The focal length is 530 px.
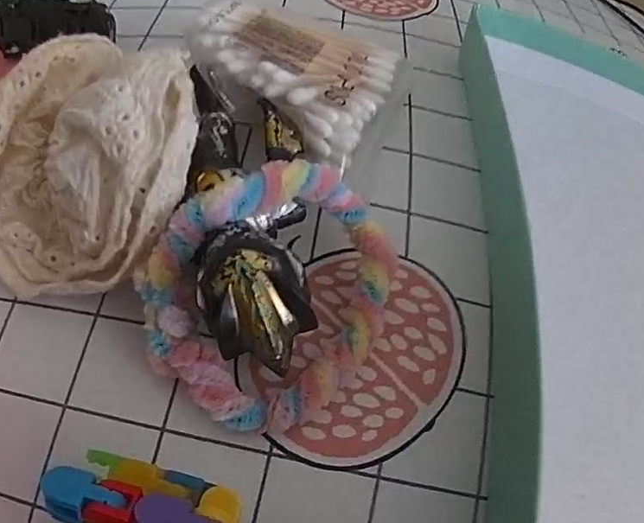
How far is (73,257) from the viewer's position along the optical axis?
13.9 cm

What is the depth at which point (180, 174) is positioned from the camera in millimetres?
127

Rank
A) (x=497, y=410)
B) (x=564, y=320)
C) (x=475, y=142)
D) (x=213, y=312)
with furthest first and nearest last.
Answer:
1. (x=475, y=142)
2. (x=564, y=320)
3. (x=497, y=410)
4. (x=213, y=312)

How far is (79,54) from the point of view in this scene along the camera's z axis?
14.6 centimetres

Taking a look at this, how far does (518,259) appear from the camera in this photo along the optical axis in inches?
5.65

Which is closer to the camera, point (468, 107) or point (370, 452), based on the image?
point (370, 452)

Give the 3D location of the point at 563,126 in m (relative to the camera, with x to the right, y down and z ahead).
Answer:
(0.107, -0.064, 0.213)

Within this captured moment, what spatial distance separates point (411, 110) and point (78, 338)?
15.1 centimetres

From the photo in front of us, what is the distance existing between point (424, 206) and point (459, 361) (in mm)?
56

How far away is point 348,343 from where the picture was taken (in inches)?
5.51

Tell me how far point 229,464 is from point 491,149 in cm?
13.5

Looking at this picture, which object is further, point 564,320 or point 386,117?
point 386,117

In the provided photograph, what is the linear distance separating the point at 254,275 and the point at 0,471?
8.8cm

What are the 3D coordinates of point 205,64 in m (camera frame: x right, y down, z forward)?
(-0.032, -0.064, 0.158)

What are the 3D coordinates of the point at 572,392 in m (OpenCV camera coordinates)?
(0.078, 0.034, 0.147)

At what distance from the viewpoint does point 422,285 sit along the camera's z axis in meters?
0.163

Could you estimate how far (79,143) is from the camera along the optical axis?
0.118 metres

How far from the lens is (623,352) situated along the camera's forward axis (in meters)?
0.158

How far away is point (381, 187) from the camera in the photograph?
183 millimetres

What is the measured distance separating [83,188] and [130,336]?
0.150ft

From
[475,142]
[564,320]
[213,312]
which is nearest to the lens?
[213,312]
